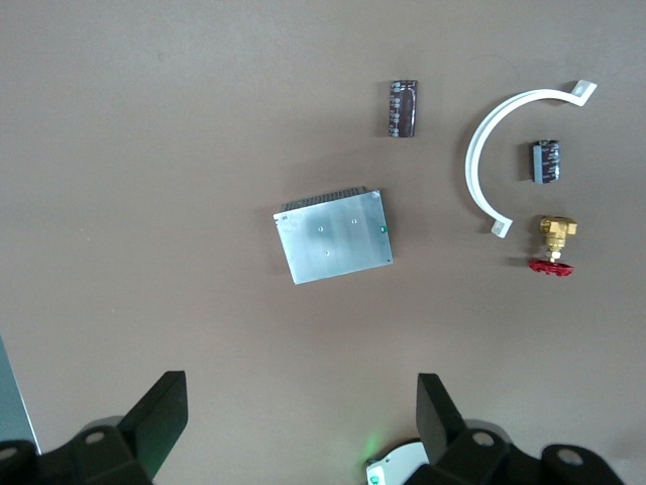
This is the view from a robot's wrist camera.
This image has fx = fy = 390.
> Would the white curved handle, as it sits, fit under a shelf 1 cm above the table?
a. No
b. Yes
a
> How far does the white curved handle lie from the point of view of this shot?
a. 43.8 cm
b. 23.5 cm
a
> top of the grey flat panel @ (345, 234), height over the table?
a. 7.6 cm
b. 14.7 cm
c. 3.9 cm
c
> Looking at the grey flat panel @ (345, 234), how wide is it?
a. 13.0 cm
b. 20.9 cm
a
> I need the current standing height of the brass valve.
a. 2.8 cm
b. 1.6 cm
a
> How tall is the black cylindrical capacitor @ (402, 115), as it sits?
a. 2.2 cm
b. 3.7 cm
a
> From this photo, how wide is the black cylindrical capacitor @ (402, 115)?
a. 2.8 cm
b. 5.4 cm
a
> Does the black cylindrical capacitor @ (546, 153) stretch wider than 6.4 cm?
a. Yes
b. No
b
